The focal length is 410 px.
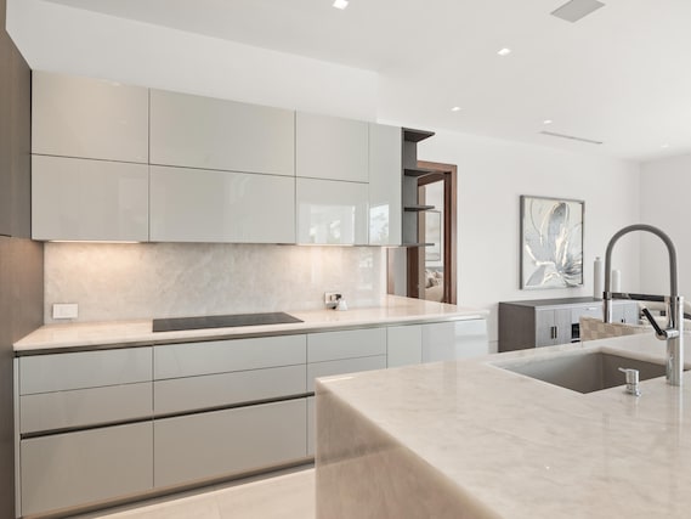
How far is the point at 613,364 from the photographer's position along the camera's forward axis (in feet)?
5.01

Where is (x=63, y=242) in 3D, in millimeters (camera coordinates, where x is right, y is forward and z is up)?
(-1691, 2414, 102)

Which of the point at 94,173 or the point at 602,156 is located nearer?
the point at 94,173

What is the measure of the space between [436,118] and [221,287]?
3.01 meters

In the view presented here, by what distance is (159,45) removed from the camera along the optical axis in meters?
2.68

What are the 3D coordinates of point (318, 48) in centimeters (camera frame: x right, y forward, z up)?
(-20, 294, 153)

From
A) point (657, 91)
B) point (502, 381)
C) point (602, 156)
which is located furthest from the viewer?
point (602, 156)

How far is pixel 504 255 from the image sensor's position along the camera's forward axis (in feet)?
17.0

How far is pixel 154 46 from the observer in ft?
8.75

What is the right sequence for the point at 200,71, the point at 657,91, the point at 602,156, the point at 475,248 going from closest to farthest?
the point at 200,71, the point at 657,91, the point at 475,248, the point at 602,156

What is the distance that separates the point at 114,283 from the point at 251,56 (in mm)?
1845

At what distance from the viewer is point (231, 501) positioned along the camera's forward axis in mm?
2179

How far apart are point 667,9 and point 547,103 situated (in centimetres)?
155

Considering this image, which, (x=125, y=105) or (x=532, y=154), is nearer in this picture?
(x=125, y=105)

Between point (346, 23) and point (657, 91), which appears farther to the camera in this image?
point (657, 91)

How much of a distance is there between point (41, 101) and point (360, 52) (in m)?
2.05

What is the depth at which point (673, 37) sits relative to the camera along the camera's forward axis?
2.74m

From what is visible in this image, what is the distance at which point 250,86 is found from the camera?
295 cm

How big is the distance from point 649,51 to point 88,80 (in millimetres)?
3683

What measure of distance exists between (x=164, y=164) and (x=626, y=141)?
552 centimetres

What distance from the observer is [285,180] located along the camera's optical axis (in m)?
2.74

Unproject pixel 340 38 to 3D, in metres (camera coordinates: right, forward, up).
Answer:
(-0.04, 2.80, 1.52)

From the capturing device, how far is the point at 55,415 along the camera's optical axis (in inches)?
76.0
